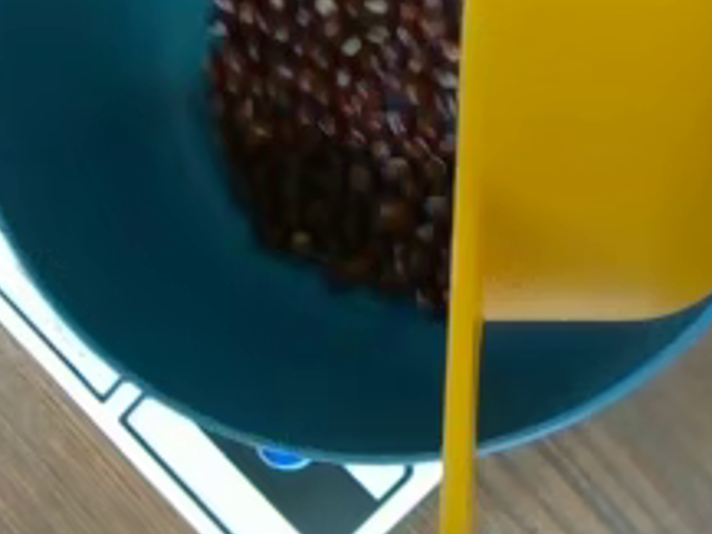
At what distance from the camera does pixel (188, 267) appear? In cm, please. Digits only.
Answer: 24.9
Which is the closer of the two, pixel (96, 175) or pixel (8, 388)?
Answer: pixel (96, 175)
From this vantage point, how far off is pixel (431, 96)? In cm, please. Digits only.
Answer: 25.2
